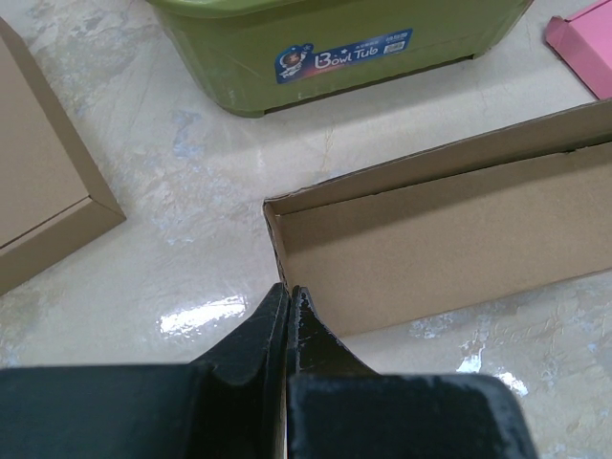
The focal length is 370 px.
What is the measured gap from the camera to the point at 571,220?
16.9cm

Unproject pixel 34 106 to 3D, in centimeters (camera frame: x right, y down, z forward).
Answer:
(-24.2, -11.0, 32.2)

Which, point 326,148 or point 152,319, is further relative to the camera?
point 326,148

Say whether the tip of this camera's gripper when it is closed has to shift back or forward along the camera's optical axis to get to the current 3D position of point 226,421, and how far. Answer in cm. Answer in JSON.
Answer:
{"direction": "back", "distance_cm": 10.0}

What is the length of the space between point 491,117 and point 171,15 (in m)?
0.316

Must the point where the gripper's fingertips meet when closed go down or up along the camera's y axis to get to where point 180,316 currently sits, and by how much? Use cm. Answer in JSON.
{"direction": "down", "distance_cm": 5.1}

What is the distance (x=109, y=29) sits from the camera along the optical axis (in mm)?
416

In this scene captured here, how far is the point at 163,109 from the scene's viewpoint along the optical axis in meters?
0.390

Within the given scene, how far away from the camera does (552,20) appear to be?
40.1cm

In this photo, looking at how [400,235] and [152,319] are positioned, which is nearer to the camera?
[400,235]

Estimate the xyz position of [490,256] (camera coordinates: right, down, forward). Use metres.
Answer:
(0.080, 0.011, 0.167)

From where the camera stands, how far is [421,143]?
380 mm

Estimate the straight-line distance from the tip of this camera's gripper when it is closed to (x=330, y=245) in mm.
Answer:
35

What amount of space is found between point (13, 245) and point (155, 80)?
0.215m

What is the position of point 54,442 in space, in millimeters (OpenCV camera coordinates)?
(-21, 17, 30)

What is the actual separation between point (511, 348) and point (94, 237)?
1.306 feet

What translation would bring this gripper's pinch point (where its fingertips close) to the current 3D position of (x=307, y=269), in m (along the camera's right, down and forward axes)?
(0.006, -0.008, 0.020)

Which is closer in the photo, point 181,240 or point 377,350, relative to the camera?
point 377,350

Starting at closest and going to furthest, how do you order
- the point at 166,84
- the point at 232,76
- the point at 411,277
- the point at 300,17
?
the point at 411,277 → the point at 300,17 → the point at 232,76 → the point at 166,84

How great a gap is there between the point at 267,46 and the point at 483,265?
21.5cm

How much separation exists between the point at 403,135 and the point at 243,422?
370 mm

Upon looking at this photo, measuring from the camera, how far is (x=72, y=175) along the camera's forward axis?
306 mm

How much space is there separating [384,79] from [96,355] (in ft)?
1.284

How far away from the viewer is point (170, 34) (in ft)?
0.926

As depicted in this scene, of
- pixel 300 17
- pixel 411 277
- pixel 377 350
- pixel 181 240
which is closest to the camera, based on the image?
pixel 411 277

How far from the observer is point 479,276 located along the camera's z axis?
166mm

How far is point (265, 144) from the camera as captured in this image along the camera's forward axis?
14.95 inches
